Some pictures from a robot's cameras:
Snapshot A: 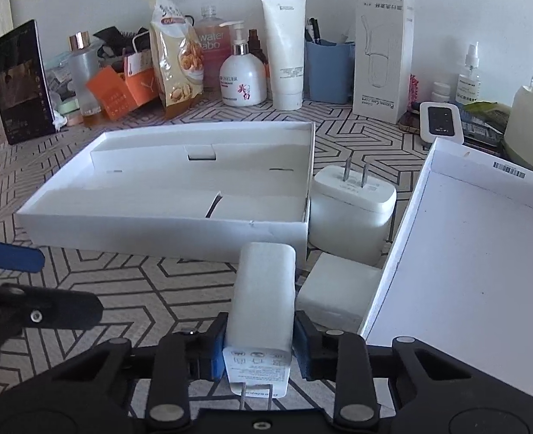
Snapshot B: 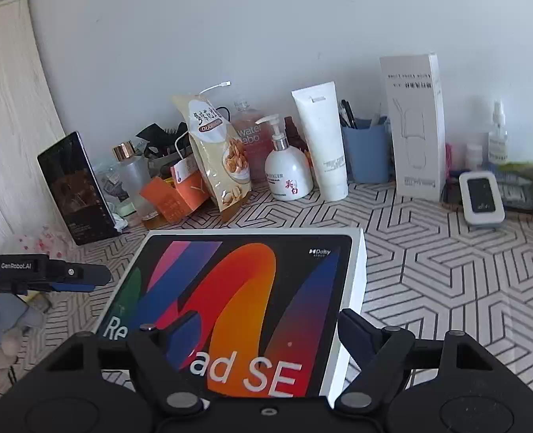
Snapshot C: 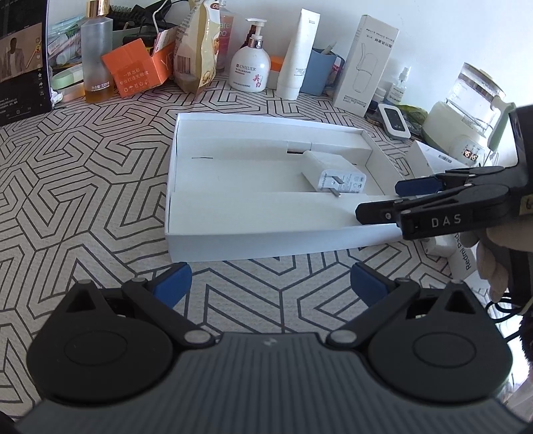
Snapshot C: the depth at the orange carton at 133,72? I'd estimate 312mm.
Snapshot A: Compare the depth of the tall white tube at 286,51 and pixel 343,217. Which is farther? I think the tall white tube at 286,51.
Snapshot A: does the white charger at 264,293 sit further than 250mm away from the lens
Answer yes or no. No.
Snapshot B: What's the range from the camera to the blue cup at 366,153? Around 414mm.
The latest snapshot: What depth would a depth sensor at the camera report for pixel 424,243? 258mm from the camera.
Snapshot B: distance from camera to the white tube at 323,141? It's about 402mm away.
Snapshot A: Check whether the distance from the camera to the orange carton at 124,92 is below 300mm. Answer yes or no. No.
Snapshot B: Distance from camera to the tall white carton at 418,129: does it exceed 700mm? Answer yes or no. No.
